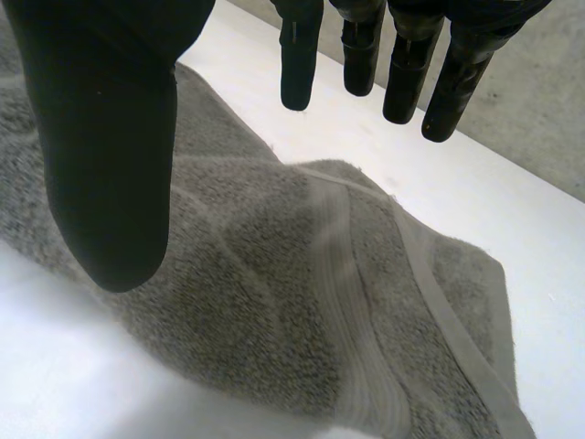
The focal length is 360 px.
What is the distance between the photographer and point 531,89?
567 millimetres

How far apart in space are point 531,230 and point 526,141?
213 millimetres

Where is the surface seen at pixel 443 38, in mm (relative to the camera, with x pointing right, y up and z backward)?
(263, 303, -608)

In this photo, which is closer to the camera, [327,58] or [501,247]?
[501,247]

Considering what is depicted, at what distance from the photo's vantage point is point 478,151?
59.5 cm

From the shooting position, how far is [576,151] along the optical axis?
56.3 cm

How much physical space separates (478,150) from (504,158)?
5.9 centimetres

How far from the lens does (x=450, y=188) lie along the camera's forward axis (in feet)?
1.545

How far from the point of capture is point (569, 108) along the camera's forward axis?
549mm

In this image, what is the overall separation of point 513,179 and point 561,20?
235 millimetres

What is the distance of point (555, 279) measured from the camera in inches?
15.85

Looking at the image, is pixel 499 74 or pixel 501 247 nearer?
pixel 501 247

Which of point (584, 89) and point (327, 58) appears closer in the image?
point (584, 89)

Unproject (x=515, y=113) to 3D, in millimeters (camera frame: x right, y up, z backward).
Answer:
(374, 170, -591)

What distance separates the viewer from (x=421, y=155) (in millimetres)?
511

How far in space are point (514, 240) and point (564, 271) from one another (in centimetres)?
6.3

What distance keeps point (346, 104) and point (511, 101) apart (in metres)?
0.279

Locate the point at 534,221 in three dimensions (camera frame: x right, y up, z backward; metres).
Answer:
(0.328, -0.007, -0.478)

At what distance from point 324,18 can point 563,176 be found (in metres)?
0.522

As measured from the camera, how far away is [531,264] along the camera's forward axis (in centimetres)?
41.0

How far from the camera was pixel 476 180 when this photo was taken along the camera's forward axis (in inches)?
20.06
